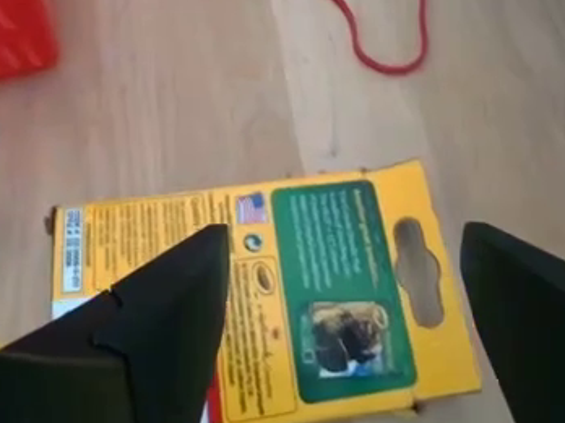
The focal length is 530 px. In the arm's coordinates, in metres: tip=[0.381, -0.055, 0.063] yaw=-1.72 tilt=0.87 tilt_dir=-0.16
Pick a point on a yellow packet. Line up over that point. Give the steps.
Yellow packet: pixel (265, 290)
Spot straight below the gripper: (325, 304)
Error right in the image ≈ -0.018 m
Error up in the image ≈ 0.003 m
Image right, in the arm's axes = (cos(yaw), sin(yaw)) = (cos(-1.72), sin(-1.72)) = (-0.149, -0.989)
Image up, in the arm's axes = (-sin(yaw), cos(yaw)) = (0.989, -0.149)
Move = error right × image right + error up × image up = -0.018 × (-0.149, -0.989) + 0.003 × (0.989, -0.149) = (0.006, 0.017) m
New position = tip + move = (0.381, -0.055) + (0.006, 0.017) = (0.387, -0.038) m
Distance to move = √(0.006² + 0.017²) = 0.018 m
Lined up to begin with (within 0.02 m)? 0.018 < 0.02, so yes
